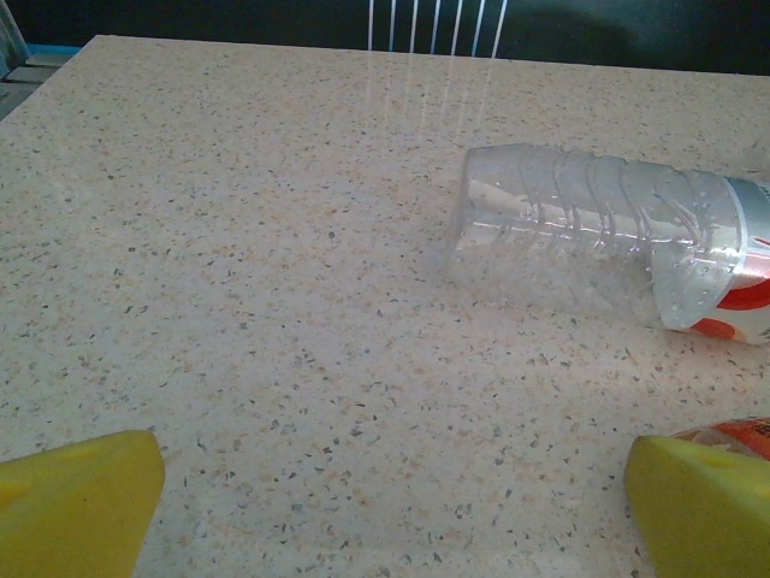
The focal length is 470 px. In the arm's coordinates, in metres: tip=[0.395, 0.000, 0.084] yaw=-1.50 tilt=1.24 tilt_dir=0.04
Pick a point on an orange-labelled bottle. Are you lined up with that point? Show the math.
Orange-labelled bottle: pixel (740, 430)
Where the gripper would land, going straight down: (372, 560)
Error right in the picture: about 0.097 m
Error up in the picture: about 0.021 m
Picture right, in the arm's axes = (cos(yaw), sin(yaw)) = (cos(-1.50), sin(-1.50)) = (0.071, -0.997)
Picture up, in the arm's axes = (-sin(yaw), cos(yaw)) = (0.997, 0.071)
Move = error right * picture right + error up * picture up = 0.097 * (0.071, -0.997) + 0.021 * (0.997, 0.071) = (0.028, -0.095) m
Target = tip + move = (0.395, 0.000) + (0.028, -0.095) = (0.423, -0.095) m
Length of the move = sqrt(0.028^2 + (-0.095)^2) = 0.099 m
Lined up (within 0.02 m)? 0.099 >= 0.02, so no
